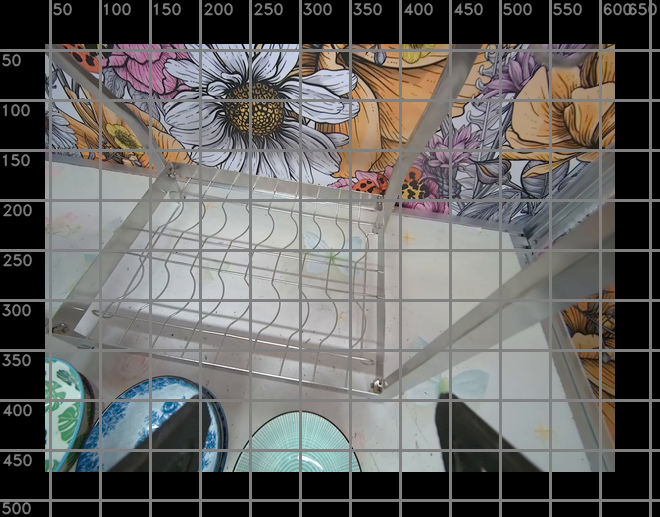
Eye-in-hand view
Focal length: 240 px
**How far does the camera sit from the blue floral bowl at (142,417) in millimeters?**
226 mm

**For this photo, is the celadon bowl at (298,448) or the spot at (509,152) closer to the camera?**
the celadon bowl at (298,448)

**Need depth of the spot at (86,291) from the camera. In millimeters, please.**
282 mm

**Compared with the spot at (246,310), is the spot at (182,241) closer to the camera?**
no

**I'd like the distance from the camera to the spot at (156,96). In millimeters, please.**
404 mm

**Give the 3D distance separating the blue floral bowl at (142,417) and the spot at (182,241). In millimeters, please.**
253 mm

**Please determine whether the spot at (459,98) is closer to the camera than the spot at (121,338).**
no

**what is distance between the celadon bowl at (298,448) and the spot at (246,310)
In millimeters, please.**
178 mm

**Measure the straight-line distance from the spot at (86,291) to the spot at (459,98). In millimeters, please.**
552 mm

